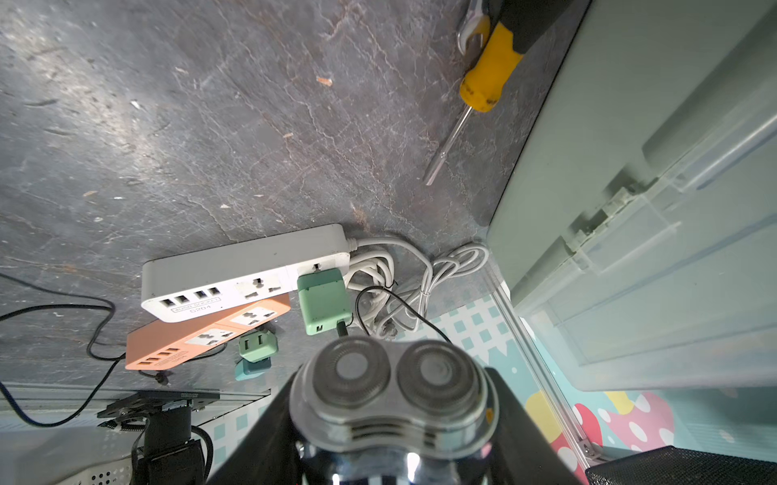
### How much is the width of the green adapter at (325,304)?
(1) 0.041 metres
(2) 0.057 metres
(1) 0.041 metres

